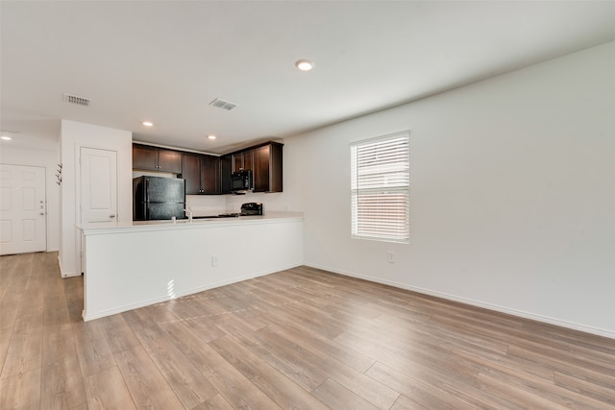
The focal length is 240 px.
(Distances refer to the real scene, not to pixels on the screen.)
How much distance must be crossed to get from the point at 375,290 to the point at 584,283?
1947mm

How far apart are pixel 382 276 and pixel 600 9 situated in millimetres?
3157

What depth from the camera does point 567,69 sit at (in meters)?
2.23

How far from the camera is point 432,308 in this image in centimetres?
268

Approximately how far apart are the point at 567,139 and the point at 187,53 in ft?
11.5

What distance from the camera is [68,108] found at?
3295 mm

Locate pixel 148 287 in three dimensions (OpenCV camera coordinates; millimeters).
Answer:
(-1865, 969, 2861)

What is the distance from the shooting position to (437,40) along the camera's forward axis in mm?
1993

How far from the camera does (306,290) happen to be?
10.8 feet

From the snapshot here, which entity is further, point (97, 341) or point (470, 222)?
point (470, 222)

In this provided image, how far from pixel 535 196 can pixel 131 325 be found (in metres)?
4.13

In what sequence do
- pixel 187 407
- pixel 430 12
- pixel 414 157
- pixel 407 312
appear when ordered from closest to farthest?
1. pixel 187 407
2. pixel 430 12
3. pixel 407 312
4. pixel 414 157

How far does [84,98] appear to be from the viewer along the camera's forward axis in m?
3.00

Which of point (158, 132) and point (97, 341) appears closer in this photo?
point (97, 341)

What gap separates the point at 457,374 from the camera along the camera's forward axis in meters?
1.65

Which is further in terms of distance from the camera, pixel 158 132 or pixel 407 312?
pixel 158 132

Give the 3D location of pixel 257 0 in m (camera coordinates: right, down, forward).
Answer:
(-0.33, -1.34, 1.59)

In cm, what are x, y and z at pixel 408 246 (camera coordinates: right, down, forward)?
(135, 55, 325)

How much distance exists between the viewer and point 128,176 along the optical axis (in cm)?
443

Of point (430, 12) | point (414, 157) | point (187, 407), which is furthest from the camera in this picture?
point (414, 157)

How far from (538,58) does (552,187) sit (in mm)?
1215

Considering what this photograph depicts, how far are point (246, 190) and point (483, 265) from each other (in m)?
4.34

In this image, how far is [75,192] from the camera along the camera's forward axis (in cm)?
394
